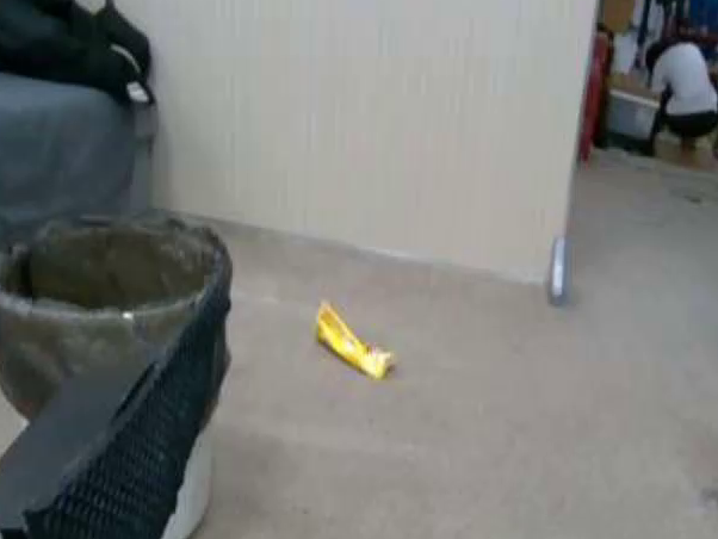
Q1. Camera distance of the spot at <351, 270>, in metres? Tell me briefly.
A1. Depth: 1.61 meters.

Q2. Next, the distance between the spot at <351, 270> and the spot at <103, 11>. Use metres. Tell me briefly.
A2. Estimated: 0.84 meters.

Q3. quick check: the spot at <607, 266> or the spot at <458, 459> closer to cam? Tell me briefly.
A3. Closer: the spot at <458, 459>

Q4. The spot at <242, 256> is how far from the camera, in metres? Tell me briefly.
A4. Approximately 1.62 meters.

